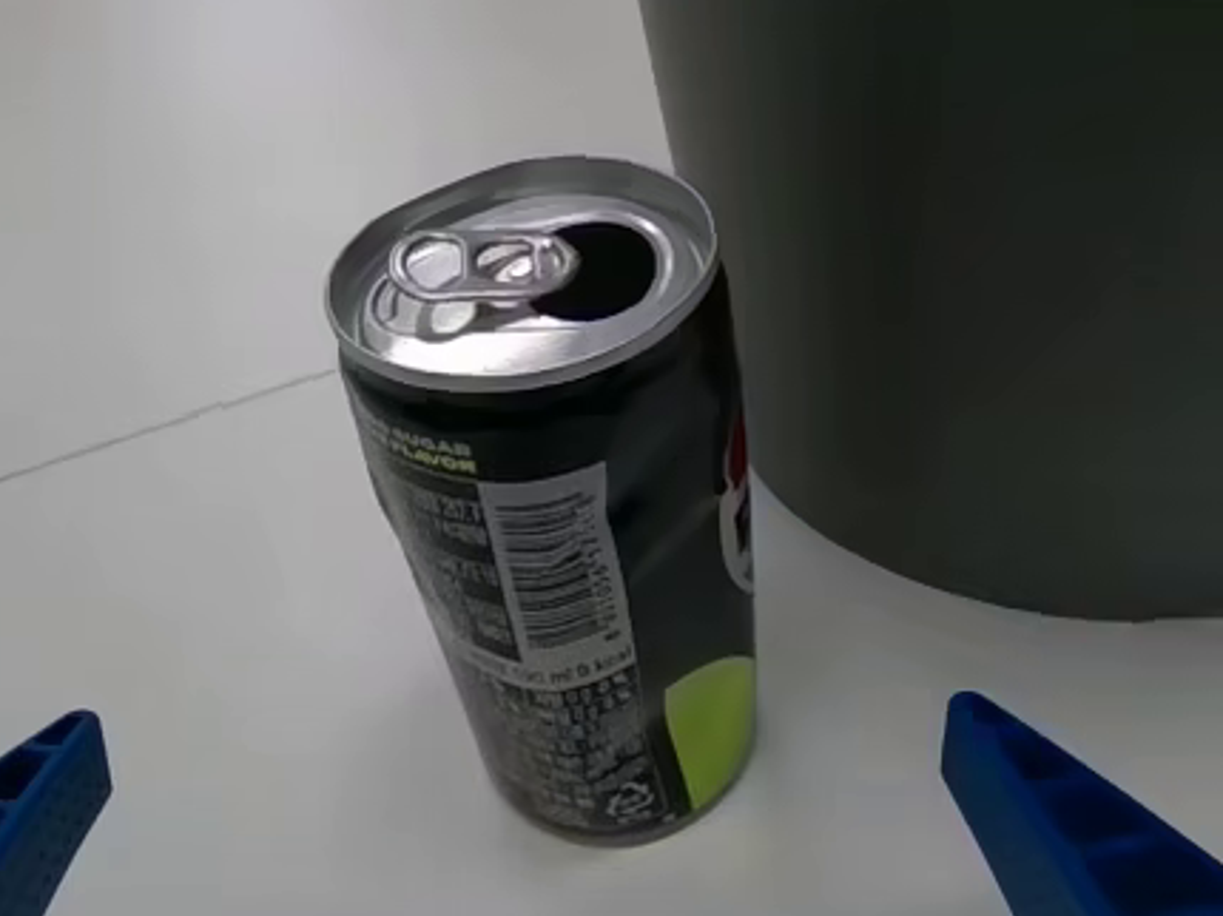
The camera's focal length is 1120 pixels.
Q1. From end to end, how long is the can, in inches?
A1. around 4.4 in

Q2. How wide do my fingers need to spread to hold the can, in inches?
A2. around 2.0 in

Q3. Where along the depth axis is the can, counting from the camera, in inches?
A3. around 5.2 in

